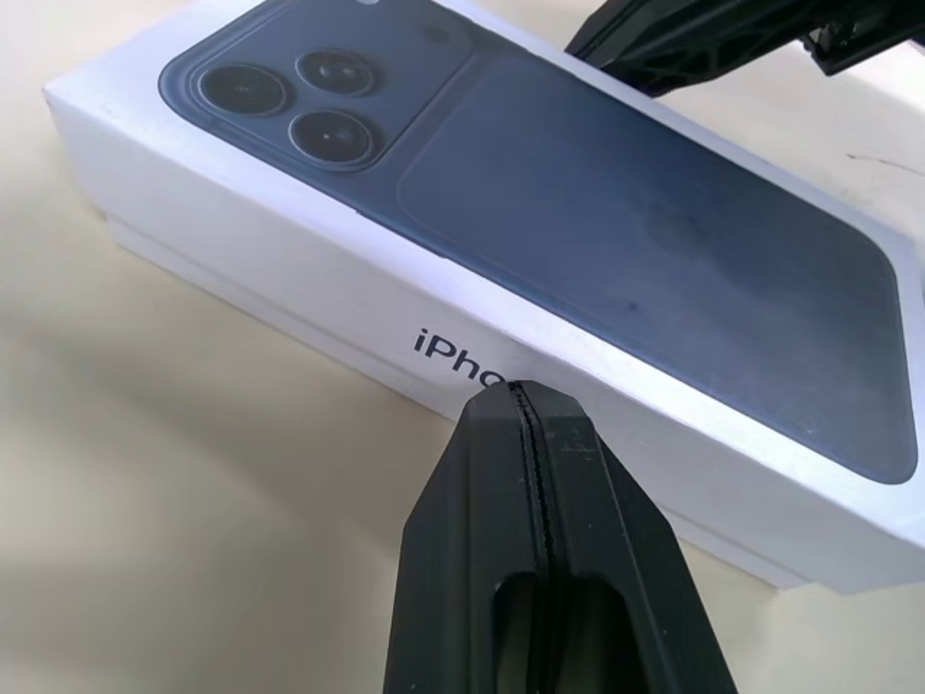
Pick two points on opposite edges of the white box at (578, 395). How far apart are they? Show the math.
Real size: about 16.7 cm
Edges: (97, 60), (857, 590)
Apparent size = sqrt((857 - 97)^2 + (590 - 60)^2) = 927 px
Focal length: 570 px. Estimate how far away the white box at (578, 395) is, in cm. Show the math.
Distance = focal length * real size / apparent size = 570 * 16.7 / 927 = 10.3 cm
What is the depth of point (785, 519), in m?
0.10
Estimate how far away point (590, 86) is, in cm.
13.3
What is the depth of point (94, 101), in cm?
9.0
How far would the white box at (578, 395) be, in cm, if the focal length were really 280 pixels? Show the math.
Distance = focal length * real size / apparent size = 280 * 16.7 / 927 = 5.0 cm
